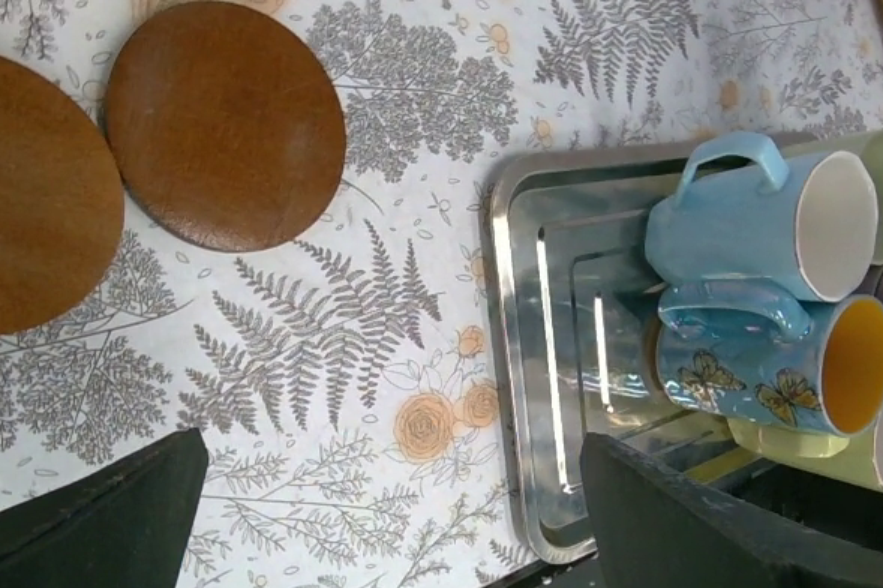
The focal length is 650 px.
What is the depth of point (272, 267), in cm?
31.7
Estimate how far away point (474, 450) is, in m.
0.39
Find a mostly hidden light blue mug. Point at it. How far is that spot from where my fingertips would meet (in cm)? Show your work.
Where the fingertips would meet: pixel (389, 448), depth: about 14.9 cm
Mostly hidden light blue mug: pixel (768, 224), depth: about 34.6 cm
Forward = object depth - fingertip depth = 34.6 - 14.9 = 19.7 cm
Right of the fingertips: about 20.2 cm
Down from the fingertips: about -9.6 cm
Distance = sqrt(forward^2 + right^2 + down^2) = sqrt(19.7^2 + 20.2^2 + (-9.6)^2) = 29.8 cm
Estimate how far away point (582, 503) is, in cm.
43.7
